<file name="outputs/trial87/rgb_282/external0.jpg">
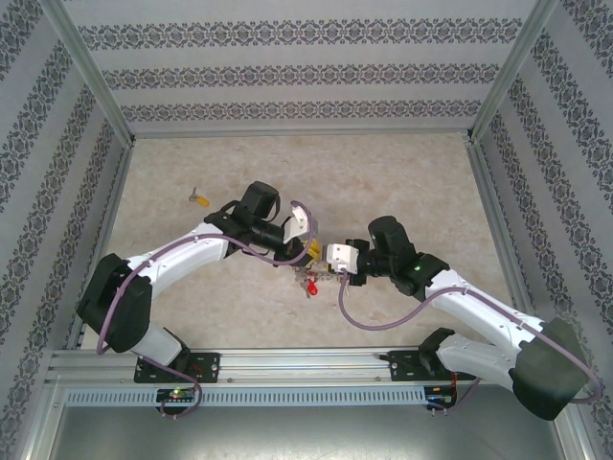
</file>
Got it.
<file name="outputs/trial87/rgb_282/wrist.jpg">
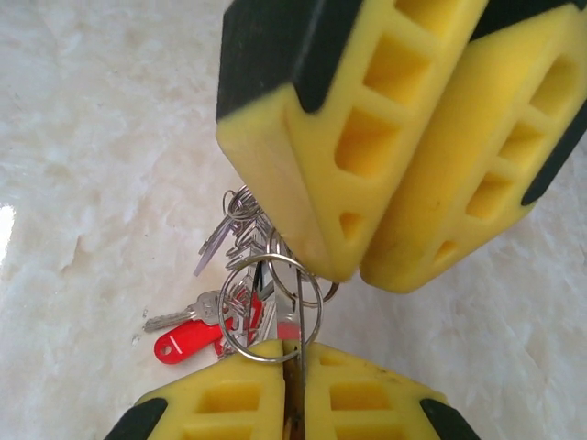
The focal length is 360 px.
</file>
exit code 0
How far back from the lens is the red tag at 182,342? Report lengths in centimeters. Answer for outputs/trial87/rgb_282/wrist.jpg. 20.7
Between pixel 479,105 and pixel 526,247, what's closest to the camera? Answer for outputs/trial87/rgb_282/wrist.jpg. pixel 479,105
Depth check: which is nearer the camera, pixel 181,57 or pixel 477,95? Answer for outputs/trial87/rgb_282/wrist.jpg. pixel 477,95
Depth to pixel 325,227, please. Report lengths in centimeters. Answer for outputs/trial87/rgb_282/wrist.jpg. 6.3
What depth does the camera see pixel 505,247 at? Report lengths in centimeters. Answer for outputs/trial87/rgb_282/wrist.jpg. 36.4
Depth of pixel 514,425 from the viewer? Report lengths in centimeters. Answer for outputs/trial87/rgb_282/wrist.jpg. 27.6
